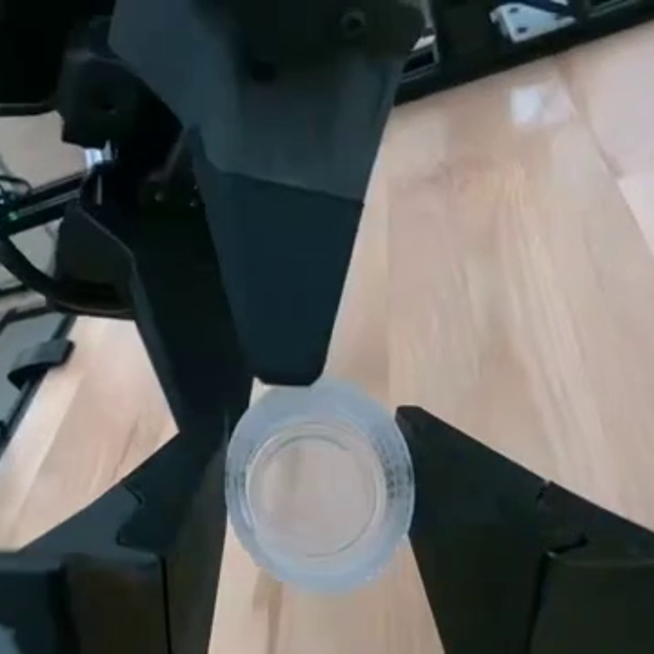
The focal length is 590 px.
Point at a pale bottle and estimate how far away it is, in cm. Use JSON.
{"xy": [320, 480], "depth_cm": 9.8}
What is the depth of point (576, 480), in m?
0.240
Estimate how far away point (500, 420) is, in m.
0.274
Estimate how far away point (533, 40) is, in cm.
50.1
